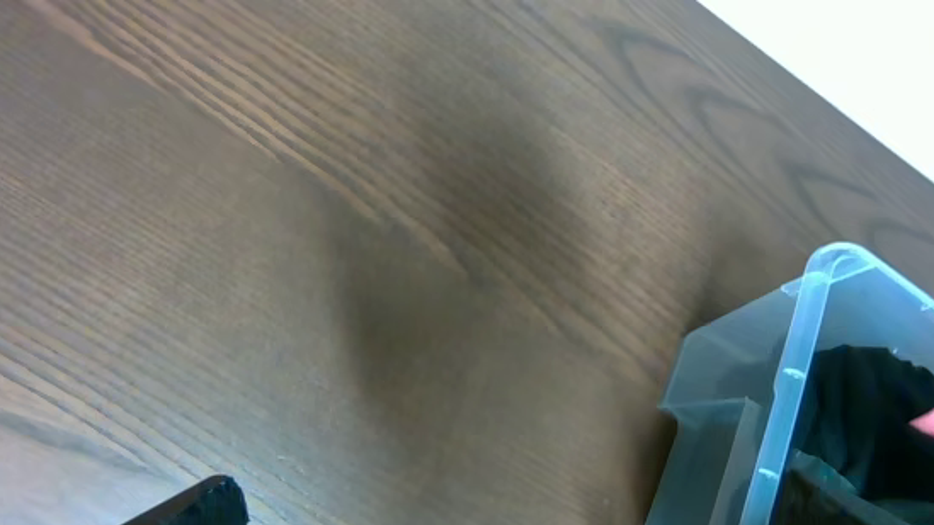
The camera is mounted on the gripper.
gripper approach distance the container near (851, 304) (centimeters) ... 21.8
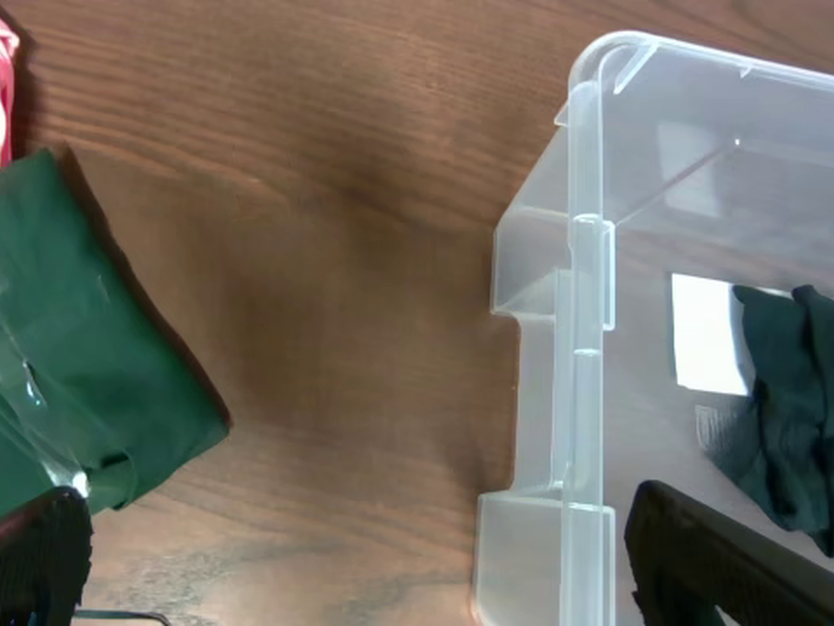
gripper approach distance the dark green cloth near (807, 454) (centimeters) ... 18.7
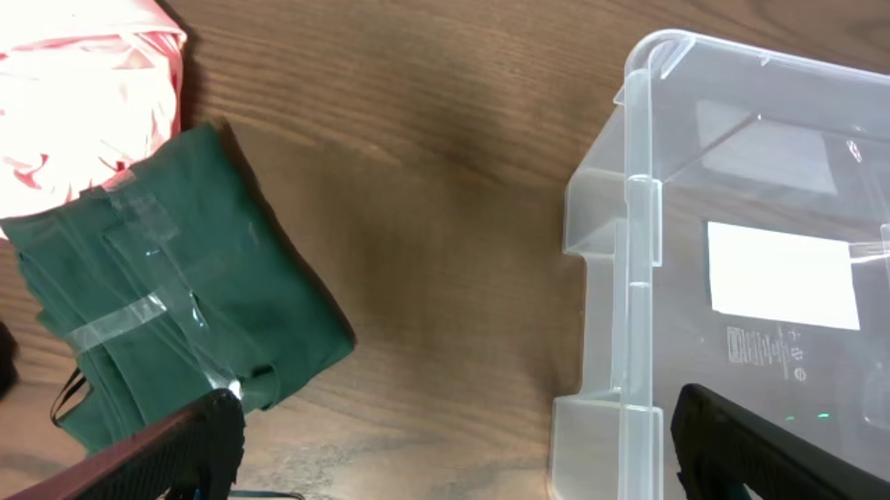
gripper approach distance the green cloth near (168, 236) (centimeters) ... 16.0
